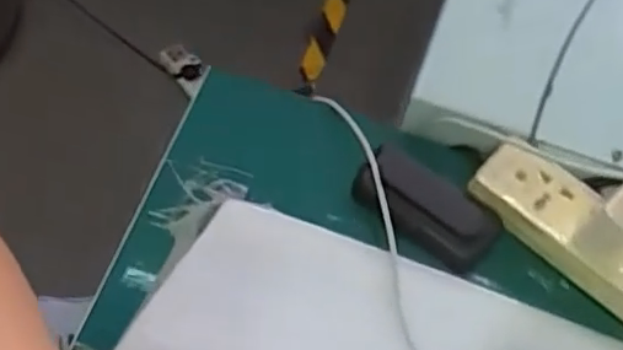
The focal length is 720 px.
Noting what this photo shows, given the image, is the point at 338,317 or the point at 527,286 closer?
the point at 338,317

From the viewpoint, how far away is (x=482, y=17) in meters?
0.601

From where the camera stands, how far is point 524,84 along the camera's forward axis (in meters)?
0.625

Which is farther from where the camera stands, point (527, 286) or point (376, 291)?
point (527, 286)

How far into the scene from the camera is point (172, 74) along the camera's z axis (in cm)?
147.2

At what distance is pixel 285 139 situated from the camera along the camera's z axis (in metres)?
0.594

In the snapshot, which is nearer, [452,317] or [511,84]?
[452,317]

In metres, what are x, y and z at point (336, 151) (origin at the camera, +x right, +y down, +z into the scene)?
(0.019, -0.018, 0.588)

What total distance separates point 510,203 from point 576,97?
0.326m

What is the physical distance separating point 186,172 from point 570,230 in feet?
0.912

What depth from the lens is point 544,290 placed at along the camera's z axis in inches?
21.64

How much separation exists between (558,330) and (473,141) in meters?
0.151

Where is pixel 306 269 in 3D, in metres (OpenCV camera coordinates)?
(-0.004, 0.066, 0.491)

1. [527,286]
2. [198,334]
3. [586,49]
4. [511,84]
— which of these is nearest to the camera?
[198,334]

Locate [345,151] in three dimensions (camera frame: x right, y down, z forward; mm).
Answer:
(27, -18, 585)

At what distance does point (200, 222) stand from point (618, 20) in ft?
1.563

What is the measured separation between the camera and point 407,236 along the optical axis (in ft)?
1.728

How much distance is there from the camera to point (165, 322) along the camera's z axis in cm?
47.4

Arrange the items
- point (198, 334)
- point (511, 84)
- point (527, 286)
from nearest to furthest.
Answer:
point (198, 334)
point (527, 286)
point (511, 84)

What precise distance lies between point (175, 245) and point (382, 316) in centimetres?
15.4

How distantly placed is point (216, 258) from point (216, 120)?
0.144 metres

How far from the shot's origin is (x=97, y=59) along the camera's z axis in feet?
4.791

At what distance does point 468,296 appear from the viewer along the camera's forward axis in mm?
493
